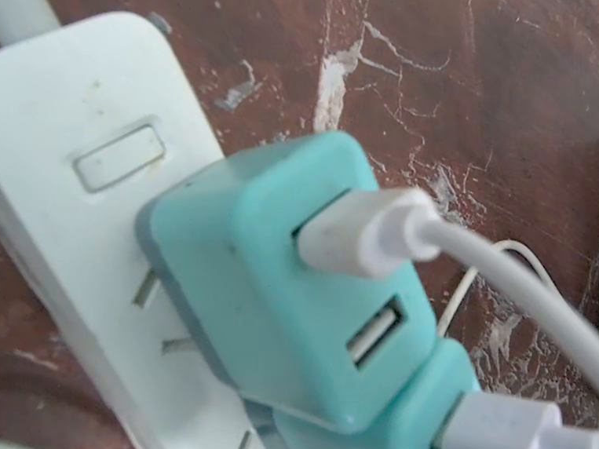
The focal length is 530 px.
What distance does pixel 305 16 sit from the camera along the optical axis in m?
0.163

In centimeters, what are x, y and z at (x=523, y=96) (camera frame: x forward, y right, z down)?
(23.0, 10.4, -5.5)

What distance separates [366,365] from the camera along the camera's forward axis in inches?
3.33

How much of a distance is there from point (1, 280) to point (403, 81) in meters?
0.134

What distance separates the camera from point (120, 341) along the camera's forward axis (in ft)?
0.353

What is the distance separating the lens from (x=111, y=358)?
4.21 inches

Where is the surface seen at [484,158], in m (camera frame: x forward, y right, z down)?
(0.213, 0.079, -0.026)

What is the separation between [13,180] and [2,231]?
0.025 m

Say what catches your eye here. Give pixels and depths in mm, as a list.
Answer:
- white power strip (61,131): 102 mm

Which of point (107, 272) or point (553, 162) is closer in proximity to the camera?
point (107, 272)

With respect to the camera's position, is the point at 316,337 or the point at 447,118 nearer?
the point at 316,337

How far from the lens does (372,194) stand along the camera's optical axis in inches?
3.15

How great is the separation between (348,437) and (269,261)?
0.032 meters

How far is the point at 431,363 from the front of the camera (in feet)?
0.297

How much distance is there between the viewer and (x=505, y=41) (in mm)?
223

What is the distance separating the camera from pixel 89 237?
0.342ft

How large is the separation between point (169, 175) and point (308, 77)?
69mm

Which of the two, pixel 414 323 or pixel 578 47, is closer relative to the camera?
pixel 414 323
